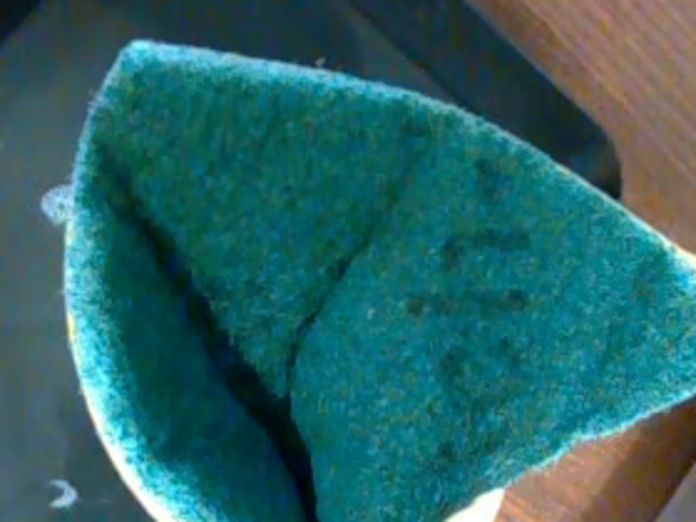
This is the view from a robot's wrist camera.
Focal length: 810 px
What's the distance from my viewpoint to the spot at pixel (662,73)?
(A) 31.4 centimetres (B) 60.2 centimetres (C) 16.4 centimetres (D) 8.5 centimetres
A
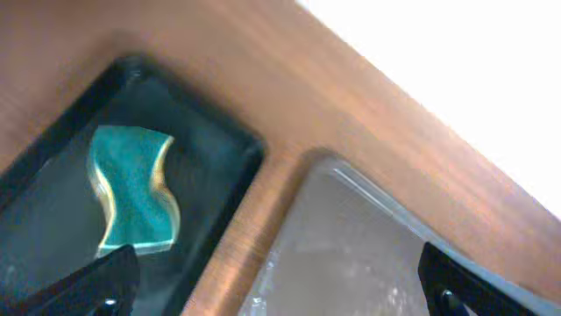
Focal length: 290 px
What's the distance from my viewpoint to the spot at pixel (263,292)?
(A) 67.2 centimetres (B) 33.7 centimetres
B
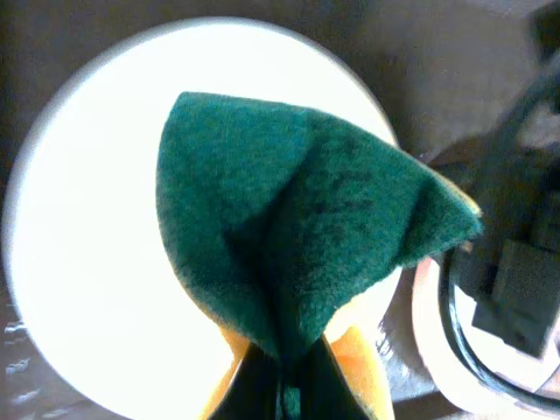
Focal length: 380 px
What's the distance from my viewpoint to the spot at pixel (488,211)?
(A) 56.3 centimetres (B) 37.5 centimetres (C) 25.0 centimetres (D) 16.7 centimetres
D
